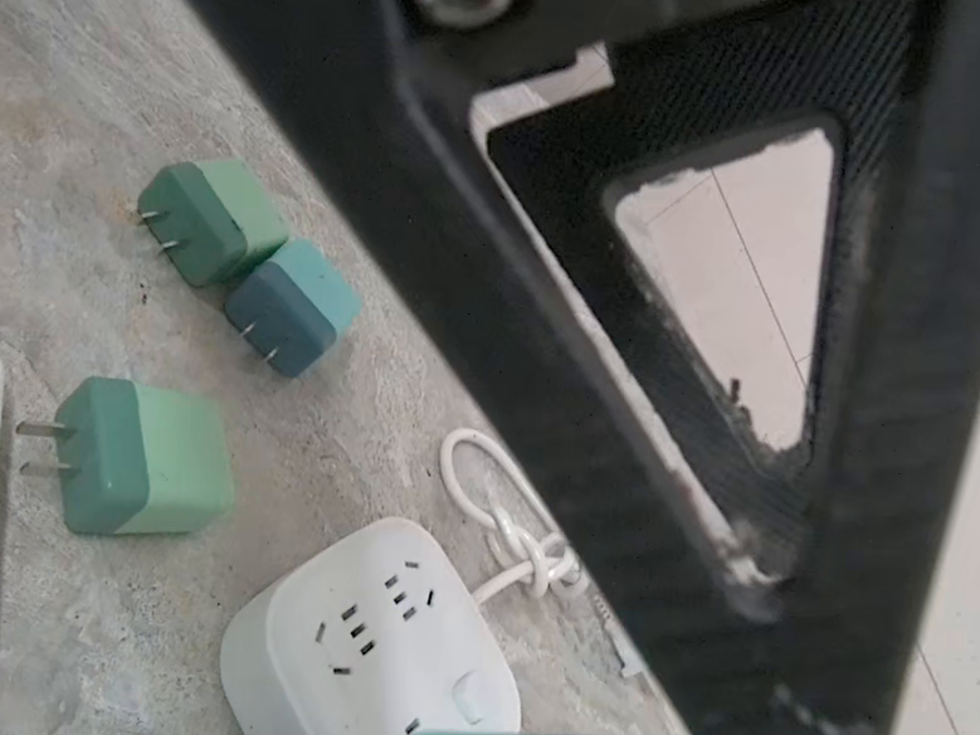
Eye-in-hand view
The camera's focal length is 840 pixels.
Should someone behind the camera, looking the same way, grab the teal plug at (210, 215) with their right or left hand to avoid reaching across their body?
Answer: left
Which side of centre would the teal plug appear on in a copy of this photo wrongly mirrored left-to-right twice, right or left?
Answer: left
